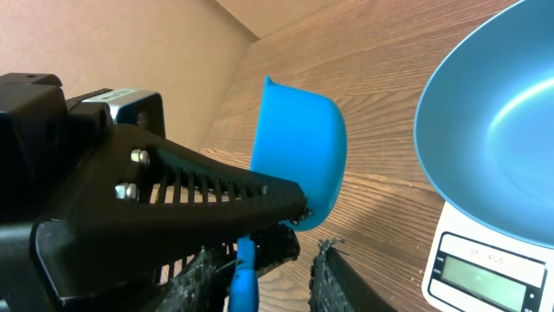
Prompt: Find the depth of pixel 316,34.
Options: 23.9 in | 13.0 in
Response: 23.9 in

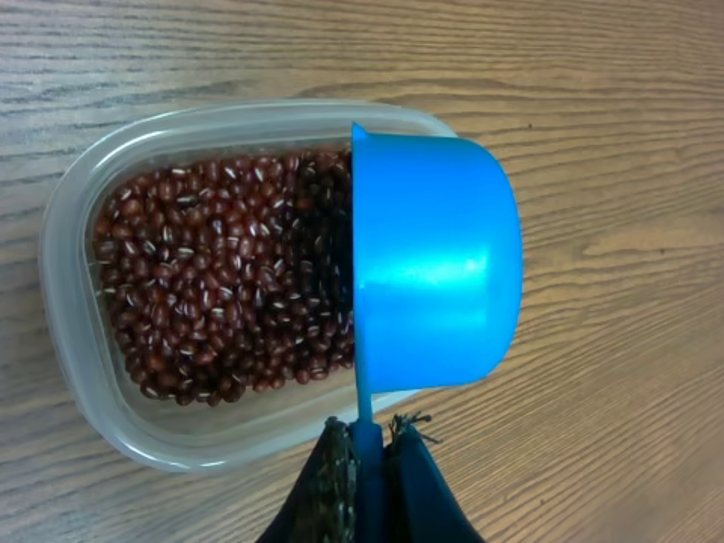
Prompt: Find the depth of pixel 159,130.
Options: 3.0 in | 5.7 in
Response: 5.7 in

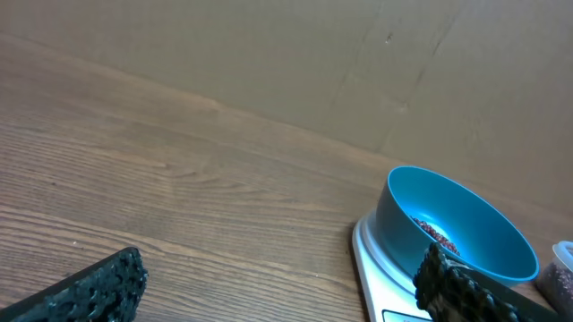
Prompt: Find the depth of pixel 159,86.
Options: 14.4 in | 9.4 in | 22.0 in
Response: 22.0 in

